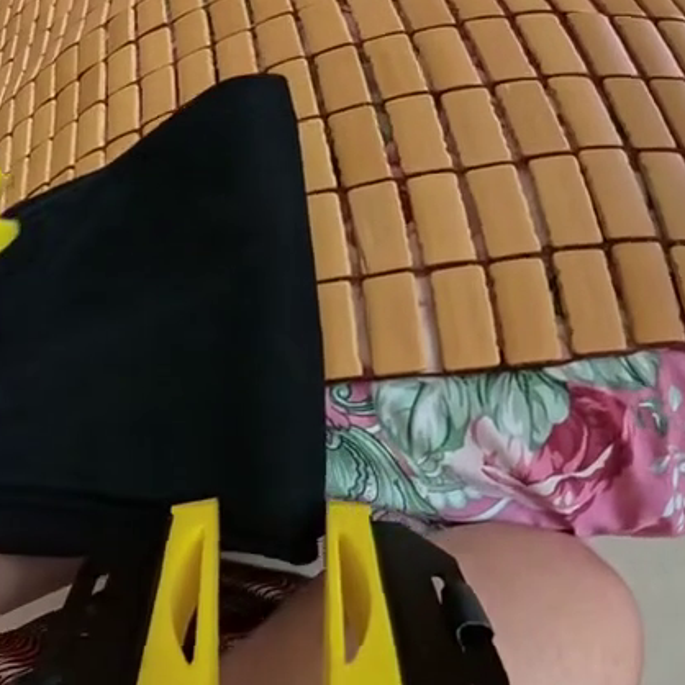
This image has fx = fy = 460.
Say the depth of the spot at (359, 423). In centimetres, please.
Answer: approx. 16.9 cm
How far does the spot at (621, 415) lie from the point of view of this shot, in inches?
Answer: approx. 5.8 in
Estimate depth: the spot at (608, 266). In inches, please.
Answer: approx. 6.1 in
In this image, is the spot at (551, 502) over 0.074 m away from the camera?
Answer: yes
